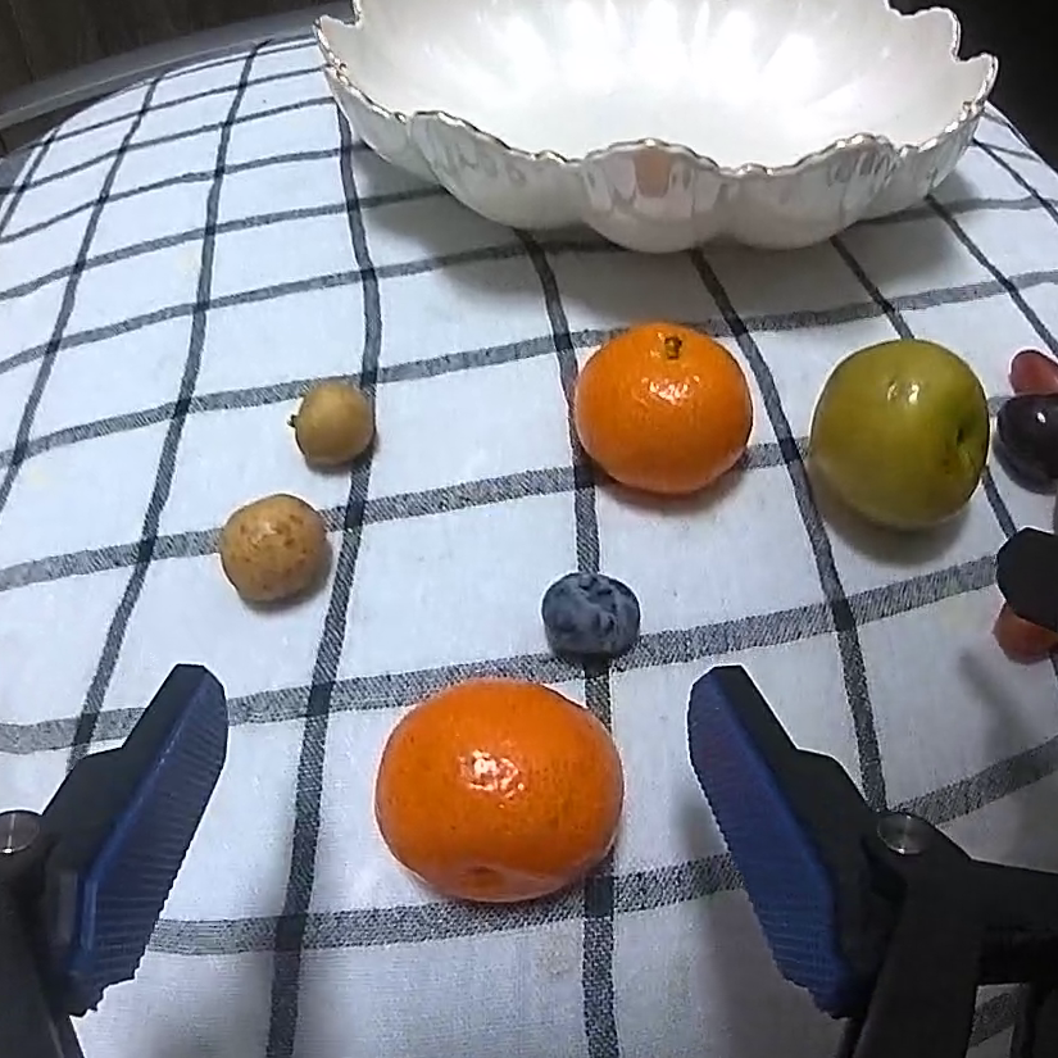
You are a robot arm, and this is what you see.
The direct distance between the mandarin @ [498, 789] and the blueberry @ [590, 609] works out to 5.7 cm.
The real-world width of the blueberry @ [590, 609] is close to 2.2 cm.
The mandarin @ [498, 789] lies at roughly 12.0 cm from the camera.
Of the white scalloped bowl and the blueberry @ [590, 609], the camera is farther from the white scalloped bowl.
